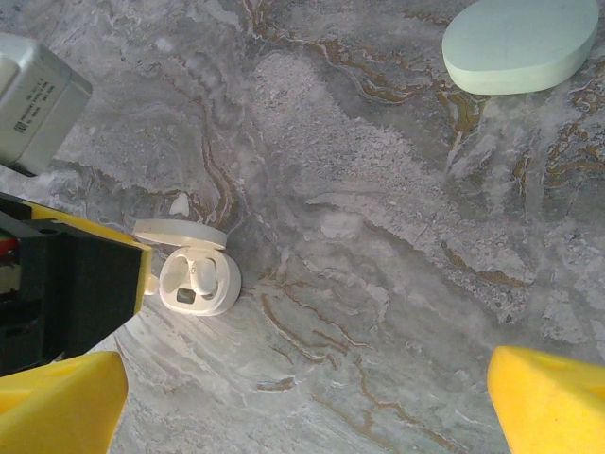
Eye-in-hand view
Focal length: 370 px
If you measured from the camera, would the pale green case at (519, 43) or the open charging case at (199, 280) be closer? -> the pale green case
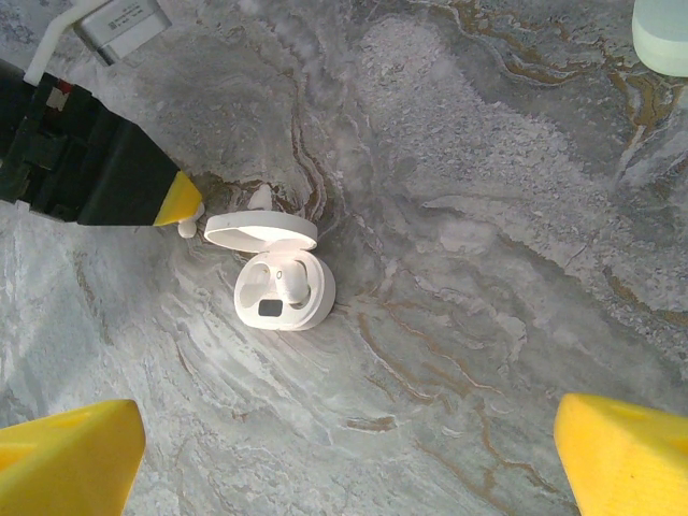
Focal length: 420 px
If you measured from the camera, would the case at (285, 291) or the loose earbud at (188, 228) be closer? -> the case
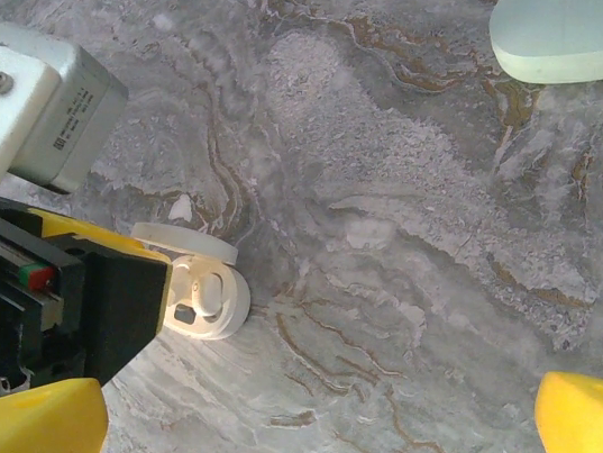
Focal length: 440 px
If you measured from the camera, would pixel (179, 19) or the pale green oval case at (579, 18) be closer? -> the pale green oval case at (579, 18)
